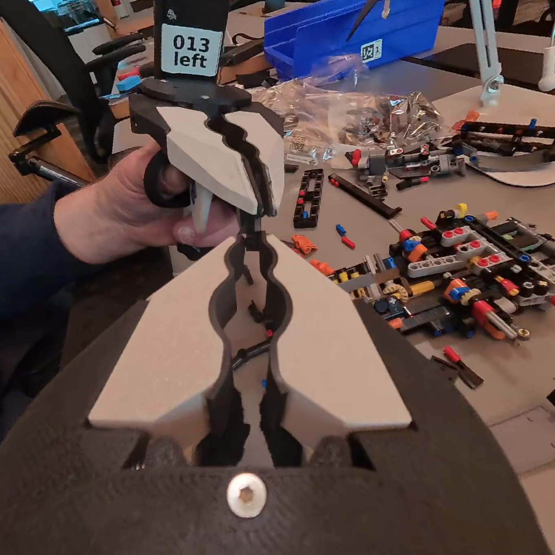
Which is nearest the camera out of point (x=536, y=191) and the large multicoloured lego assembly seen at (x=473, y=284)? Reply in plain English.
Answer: The large multicoloured lego assembly seen at (x=473, y=284) is in front.
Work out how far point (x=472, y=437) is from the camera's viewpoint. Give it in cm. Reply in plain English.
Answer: Around 6.5 centimeters.
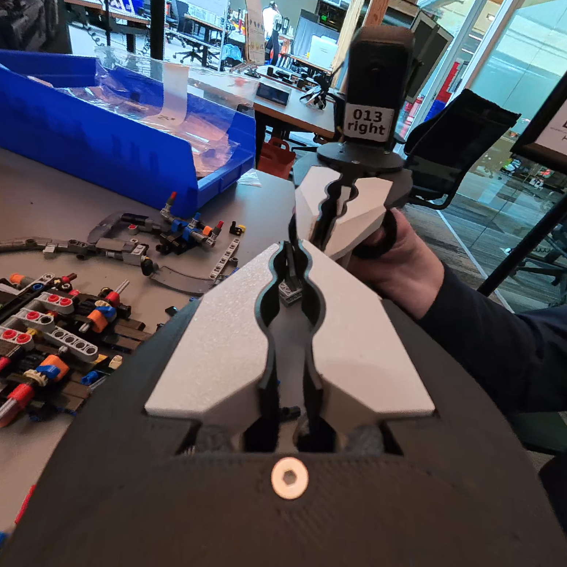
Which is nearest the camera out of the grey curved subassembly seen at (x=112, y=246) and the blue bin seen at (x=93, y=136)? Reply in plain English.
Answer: The grey curved subassembly is in front.
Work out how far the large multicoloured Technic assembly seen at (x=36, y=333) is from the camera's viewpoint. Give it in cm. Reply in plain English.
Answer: Around 19.3 centimeters.
